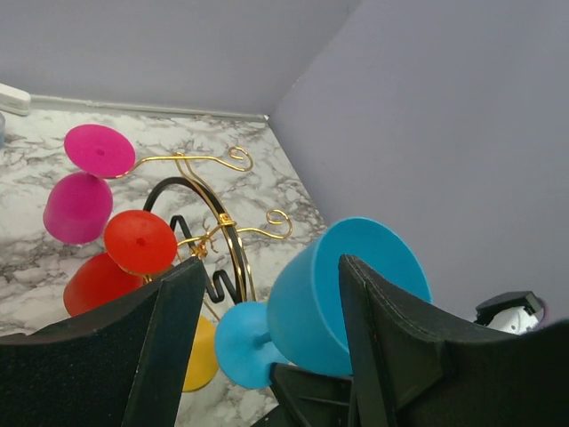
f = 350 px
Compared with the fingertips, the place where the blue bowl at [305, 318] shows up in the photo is lower.
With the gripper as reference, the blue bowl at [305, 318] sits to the right.
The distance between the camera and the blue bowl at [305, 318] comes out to 18.1 cm.
